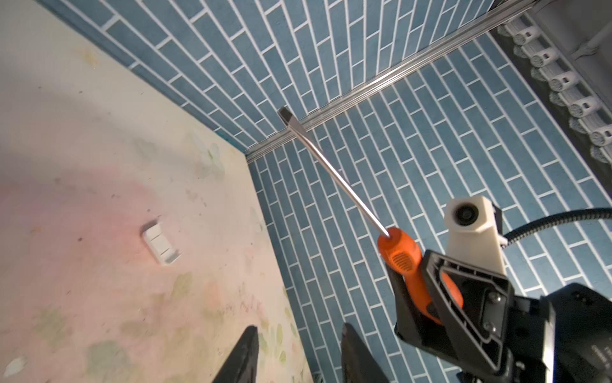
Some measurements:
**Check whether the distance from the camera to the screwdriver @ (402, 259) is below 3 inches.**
no

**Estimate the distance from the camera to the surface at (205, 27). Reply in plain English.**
The camera depth at the surface at (205, 27) is 15.8 inches.

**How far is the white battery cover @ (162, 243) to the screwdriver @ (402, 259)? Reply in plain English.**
Between the white battery cover @ (162, 243) and the screwdriver @ (402, 259), the distance is 12.7 inches.

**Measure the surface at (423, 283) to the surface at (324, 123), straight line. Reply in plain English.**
The real-world distance between the surface at (423, 283) and the surface at (324, 123) is approximately 27.0 inches.

